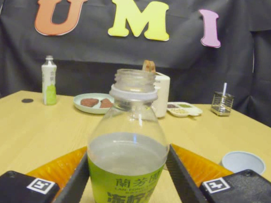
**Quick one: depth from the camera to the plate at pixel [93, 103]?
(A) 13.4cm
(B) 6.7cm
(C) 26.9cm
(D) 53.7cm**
(D)

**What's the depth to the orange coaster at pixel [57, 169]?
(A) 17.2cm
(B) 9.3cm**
(B)

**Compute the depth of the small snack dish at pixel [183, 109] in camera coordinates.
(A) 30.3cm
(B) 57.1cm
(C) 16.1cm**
(B)

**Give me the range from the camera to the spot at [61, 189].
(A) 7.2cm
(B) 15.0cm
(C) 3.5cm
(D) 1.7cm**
(A)

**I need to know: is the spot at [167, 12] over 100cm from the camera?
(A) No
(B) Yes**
(A)

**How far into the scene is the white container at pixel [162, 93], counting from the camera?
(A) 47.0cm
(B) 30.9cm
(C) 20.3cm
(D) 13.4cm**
(A)

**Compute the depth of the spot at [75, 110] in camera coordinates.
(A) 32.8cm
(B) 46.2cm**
(B)

